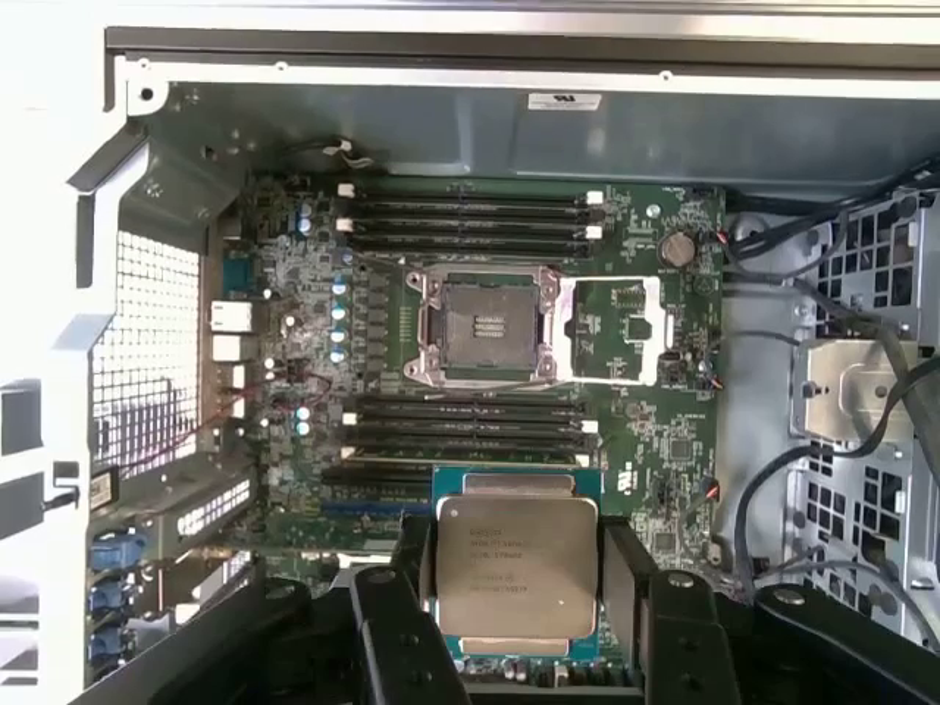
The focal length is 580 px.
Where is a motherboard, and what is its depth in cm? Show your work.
Location: (507, 323)
Opposite edges: (243, 382), (717, 387)
Span in pixels = sqrt((717 - 243)^2 + (387 - 382)^2) = 474 px
True span: about 28.6 cm
Depth = focal length * true span / span in pixels = 580 * 28.6 / 474 = 35.0 cm
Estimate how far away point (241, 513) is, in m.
0.339
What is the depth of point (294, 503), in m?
0.365
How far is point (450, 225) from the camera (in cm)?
35.5
